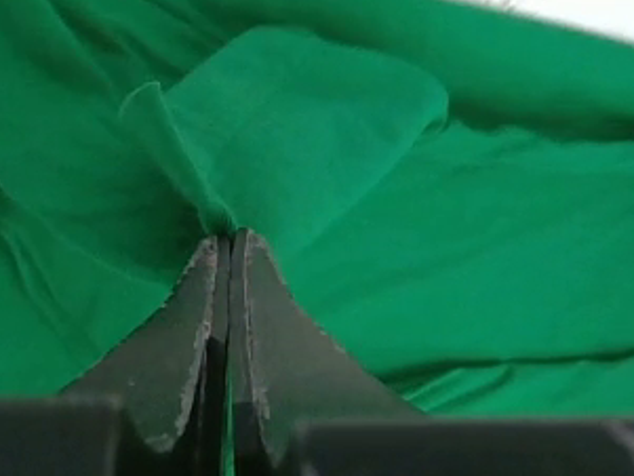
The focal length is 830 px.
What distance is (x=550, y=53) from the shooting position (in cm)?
36.5

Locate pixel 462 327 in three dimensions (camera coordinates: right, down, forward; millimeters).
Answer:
(65, 40, 390)

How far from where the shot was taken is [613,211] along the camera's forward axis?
1.361 ft

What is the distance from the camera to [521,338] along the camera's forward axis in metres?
0.412

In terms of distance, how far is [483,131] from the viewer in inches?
13.87

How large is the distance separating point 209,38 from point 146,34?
0.024m

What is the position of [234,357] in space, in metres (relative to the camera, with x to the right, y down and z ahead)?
(-0.009, 0.013, 0.095)

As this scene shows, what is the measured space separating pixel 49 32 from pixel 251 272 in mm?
150

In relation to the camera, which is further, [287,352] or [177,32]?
[177,32]

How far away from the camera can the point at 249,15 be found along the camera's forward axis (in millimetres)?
287

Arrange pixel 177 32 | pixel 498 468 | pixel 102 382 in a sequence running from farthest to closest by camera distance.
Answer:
1. pixel 177 32
2. pixel 102 382
3. pixel 498 468

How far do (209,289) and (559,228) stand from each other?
31.3 cm

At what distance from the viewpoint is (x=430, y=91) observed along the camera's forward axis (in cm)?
30.6

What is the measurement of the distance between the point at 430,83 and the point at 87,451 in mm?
288

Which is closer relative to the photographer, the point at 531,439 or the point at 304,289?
the point at 531,439

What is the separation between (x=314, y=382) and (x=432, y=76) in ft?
0.793

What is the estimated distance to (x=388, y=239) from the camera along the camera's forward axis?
35.1cm

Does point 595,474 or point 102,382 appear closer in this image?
point 595,474

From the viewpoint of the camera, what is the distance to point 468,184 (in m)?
0.362

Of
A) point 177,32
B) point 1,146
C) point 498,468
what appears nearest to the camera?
point 498,468

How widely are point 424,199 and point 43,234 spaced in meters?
0.162

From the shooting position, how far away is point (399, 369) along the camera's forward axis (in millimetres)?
377

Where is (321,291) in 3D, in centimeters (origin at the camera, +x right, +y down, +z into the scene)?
(0.1, 2.1, 34.0)
